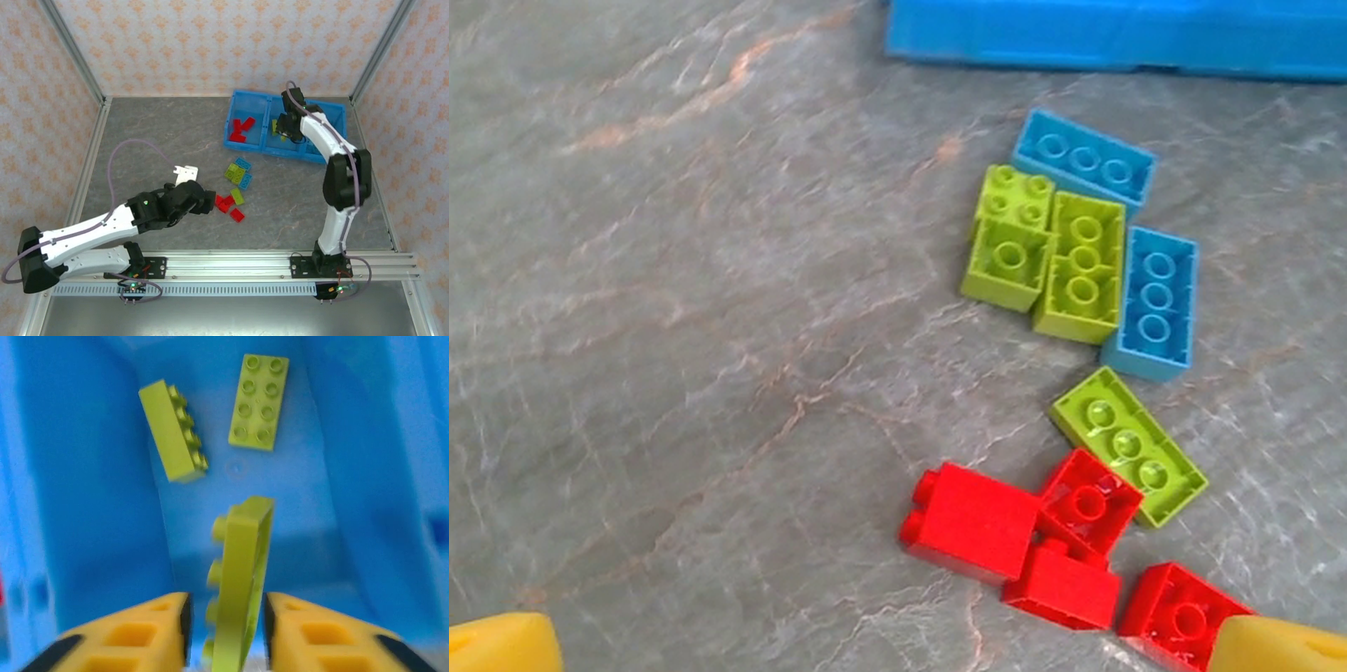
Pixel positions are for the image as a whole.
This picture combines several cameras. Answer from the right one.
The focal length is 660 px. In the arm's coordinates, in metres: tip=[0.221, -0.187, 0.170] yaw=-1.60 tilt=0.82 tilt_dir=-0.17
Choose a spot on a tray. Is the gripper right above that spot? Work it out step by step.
Tray: pixel (1153, 34)
Where the gripper would land: (824, 649)
Error right in the picture ~ 0.149 m
Error up in the picture ~ 0.275 m
Picture right, in the arm's axes = (cos(yaw), sin(yaw)) = (cos(-1.60), sin(-1.60)) = (-0.029, -1.000)
Picture up, in the arm's axes = (-sin(yaw), cos(yaw)) = (1.000, -0.029)
Move = error right * picture right + error up * picture up = 0.149 * (-0.029, -1.000) + 0.275 * (1.000, -0.029) = (0.271, -0.157) m
Target = tip + move = (0.221, -0.187) + (0.271, -0.157) = (0.492, -0.344) m
Length of the move = sqrt(0.271**2 + (-0.157)**2) = 0.313 m
Lined up (within 0.02 m)? 0.313 >= 0.02, so no
